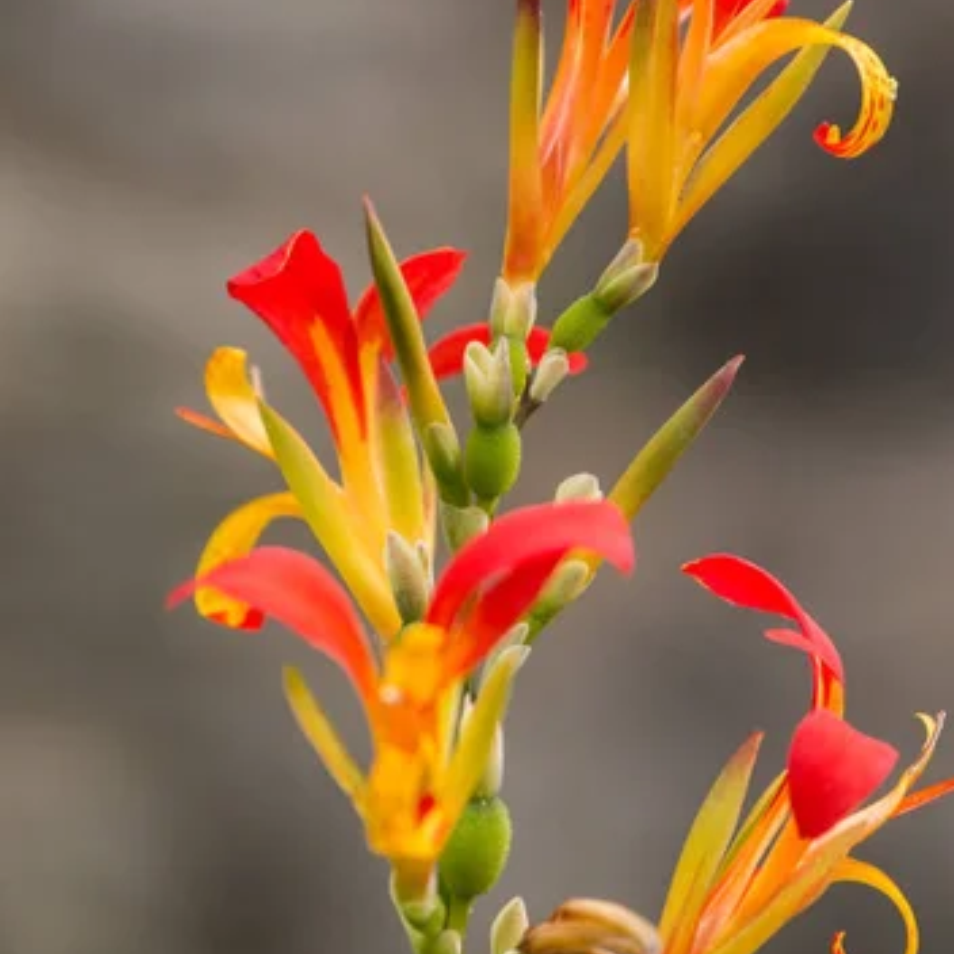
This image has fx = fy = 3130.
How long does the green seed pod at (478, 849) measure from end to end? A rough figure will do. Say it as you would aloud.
one centimetre
